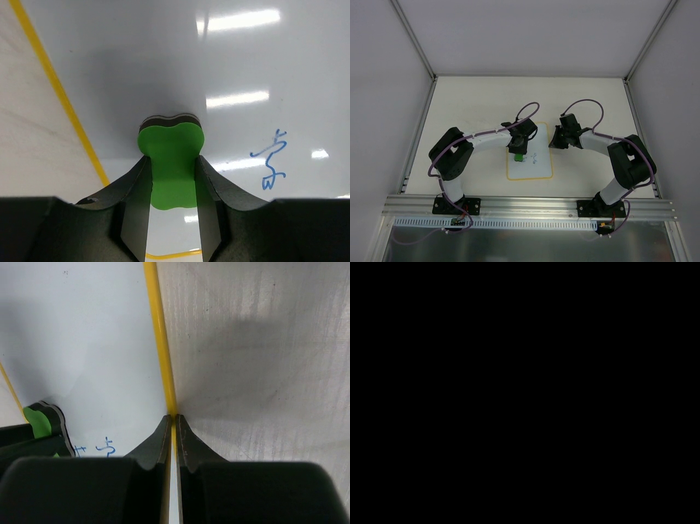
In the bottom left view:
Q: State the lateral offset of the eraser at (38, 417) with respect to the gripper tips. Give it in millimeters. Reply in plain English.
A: Maybe 134 mm to the left.
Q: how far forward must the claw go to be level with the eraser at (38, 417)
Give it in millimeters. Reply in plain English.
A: Looks like 34 mm.
